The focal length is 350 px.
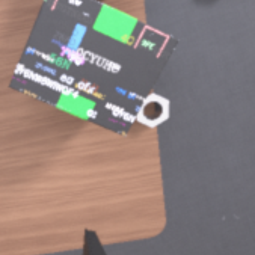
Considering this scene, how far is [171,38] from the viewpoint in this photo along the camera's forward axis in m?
0.165

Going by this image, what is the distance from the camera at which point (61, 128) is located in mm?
232

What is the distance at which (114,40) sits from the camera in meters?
0.160

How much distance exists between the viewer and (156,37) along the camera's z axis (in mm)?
163

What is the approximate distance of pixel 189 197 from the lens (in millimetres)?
271

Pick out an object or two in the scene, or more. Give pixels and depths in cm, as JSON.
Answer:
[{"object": "nut", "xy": [157, 114], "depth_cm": 23.8}, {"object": "box", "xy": [91, 59], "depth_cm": 16.0}]

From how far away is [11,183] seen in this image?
0.237 meters

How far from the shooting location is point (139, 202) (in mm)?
263

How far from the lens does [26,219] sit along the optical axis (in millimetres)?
249
